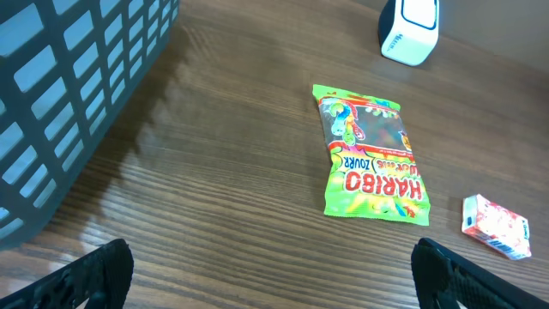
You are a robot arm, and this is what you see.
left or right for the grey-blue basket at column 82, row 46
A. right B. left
B.

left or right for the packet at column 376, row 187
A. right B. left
A.

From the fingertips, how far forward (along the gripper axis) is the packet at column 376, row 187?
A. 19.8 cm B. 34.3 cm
A.

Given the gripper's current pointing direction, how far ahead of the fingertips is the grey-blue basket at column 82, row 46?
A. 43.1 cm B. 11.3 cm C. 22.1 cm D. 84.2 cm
B.

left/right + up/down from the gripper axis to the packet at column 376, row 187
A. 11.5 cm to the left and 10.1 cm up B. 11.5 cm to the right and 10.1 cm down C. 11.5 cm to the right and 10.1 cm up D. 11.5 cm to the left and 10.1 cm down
B.

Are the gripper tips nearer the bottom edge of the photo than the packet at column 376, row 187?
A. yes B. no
A.

